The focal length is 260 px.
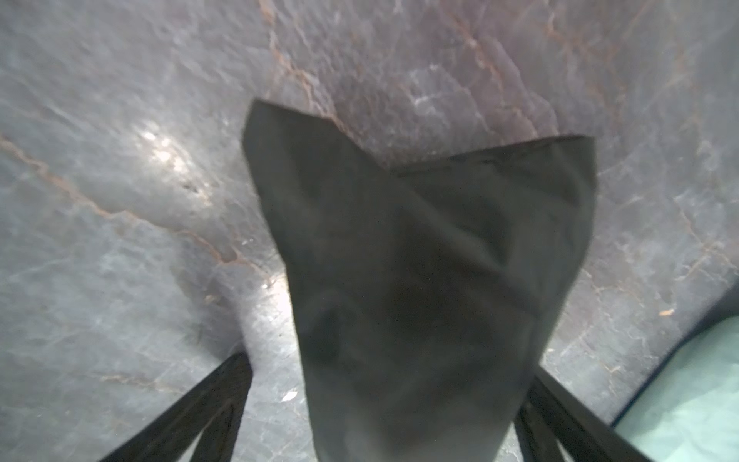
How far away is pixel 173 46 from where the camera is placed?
56 millimetres

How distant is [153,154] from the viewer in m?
0.064

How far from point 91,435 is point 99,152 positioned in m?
0.103

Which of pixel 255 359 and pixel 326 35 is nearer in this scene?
pixel 326 35

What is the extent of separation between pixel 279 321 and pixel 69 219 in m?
0.061

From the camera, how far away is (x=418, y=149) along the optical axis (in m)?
0.076

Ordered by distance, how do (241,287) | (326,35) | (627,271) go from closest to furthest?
1. (326,35)
2. (241,287)
3. (627,271)

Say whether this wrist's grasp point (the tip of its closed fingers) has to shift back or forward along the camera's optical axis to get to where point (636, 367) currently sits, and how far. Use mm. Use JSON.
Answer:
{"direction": "forward", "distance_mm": 56}

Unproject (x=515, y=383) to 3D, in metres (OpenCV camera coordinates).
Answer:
(0.048, 0.050, 0.087)

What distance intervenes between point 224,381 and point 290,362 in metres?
0.023

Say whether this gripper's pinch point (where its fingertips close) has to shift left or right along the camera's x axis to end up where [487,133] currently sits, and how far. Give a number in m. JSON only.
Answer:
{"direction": "right", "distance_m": 0.034}

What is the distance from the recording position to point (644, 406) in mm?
157

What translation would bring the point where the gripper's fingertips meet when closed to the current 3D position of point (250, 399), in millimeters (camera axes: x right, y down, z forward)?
(-49, 15, 8)

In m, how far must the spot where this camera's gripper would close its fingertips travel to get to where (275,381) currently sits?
0.040

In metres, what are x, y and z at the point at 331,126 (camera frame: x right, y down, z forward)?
(-0.011, -0.024, 0.069)

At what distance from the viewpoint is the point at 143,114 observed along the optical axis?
60 mm

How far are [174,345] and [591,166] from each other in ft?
0.500

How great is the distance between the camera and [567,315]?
119 millimetres

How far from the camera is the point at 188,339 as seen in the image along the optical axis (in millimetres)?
87

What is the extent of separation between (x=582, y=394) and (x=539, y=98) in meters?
0.167

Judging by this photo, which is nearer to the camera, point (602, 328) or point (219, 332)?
point (219, 332)

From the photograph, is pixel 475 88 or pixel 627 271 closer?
pixel 475 88

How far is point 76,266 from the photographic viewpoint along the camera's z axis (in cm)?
7.1

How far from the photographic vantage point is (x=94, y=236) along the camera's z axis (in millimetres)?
69

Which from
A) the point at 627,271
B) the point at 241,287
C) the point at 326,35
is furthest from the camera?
the point at 627,271

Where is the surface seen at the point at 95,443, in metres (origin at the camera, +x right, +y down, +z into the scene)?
(-0.105, 0.077, 0.098)
